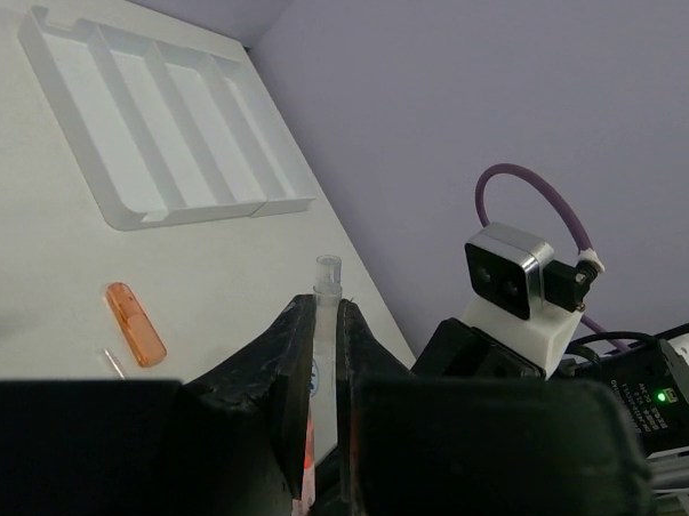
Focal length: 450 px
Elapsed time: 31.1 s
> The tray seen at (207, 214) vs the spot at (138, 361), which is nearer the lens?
spot at (138, 361)
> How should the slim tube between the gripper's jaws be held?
Gently, without squeezing hard
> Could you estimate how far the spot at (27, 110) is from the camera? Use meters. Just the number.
0.446
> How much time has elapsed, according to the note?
The elapsed time is 31.1 seconds.
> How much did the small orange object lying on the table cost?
Can't tell from the photo
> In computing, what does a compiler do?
A compiler translates source code into a lower-level form, such as machine code.
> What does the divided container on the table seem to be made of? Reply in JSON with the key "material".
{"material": "plastic"}
